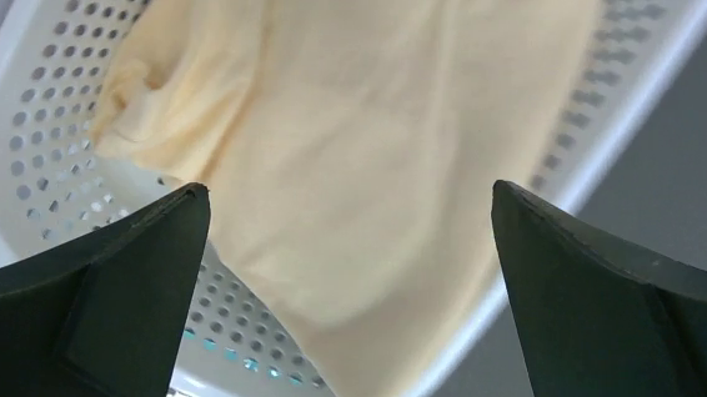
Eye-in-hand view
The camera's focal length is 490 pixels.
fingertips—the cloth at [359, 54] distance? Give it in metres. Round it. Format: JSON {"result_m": 0.10}
